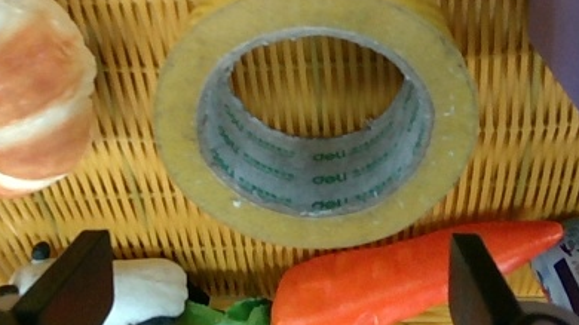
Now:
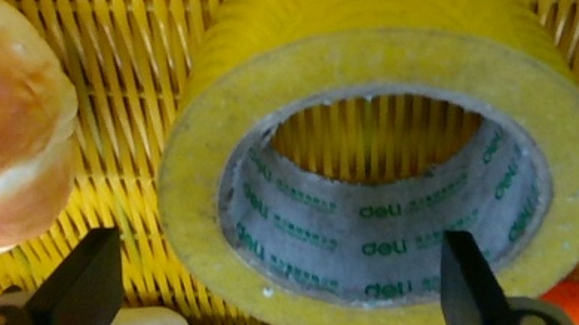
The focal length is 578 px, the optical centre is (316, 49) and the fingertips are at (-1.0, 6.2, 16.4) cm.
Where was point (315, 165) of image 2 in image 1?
[279, 125]
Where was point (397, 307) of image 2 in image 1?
[335, 216]
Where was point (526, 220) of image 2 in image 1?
[421, 136]
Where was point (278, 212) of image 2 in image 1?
[247, 152]
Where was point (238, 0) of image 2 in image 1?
out of view
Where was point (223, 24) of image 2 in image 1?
[200, 8]
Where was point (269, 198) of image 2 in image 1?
[240, 141]
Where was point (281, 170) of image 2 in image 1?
[251, 126]
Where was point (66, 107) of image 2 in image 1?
[88, 69]
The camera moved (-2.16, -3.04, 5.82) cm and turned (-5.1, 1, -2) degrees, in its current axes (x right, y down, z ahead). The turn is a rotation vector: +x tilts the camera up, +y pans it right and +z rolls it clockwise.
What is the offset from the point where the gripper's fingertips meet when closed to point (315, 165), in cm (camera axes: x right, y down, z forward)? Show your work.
In image 1: (279, 125)
Lens distortion: small
Without the rotation = (279, 125) rotated by (5.1, -1, 2) degrees = (267, 72)
Parallax in y = 72 - 165 = -93 px
Pixels from centre = 72 - 49 = 23 px
Depth = (focal length * move down - pixels from centre * move ahead) / parallax = (578 * (-3.04) - 23 * 5.82) / (-93) = (-1757.12 - 133.86) / (-93) = -1890.98 / (-93) = 20.3 cm
Right of the camera = (x - centre x) * depth / focal length = (315 - 316) * 20.3 / 578 = 0.0 cm
Down from the camera = (y - centre y) * depth / focal length = (165 - 49) * 20.3 / 578 = 4.1 cm
From the fingertips = (right, down, depth) - fingertips = (0.0, 4.1, 20.3) - (-1.0, 6.2, 16.4) = (1.0, -2.1, 3.9) cm
Would the fingertips close on that exact spot? no
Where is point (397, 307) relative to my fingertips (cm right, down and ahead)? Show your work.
In image 1: (335, 216)
Lens distortion: small
Without the rotation = (335, 216) rotated by (5.1, -1, 2) degrees = (320, 162)
Parallax in y = 162 - 307 = -145 px
Pixels from centre = 162 - 49 = 113 px
Depth = (focal length * move down - pixels from centre * move ahead) / parallax = (578 * (-3.04) - 113 * 5.82) / (-145) = (-1757.12 - 657.66) / (-145) = -2414.78 / (-145) = 16.7 cm
Right of the camera = (x - centre x) * depth / focal length = (397 - 316) * 16.7 / 578 = 2.3 cm
Down from the camera = (y - centre y) * depth / focal length = (307 - 49) * 16.7 / 578 = 7.5 cm
From the fingertips = (right, down, depth) - fingertips = (2.3, 7.5, 16.7) - (-1.0, 6.2, 16.4) = (3.3, 1.3, 0.3) cm
Would the fingertips close on that exact spot? maybe
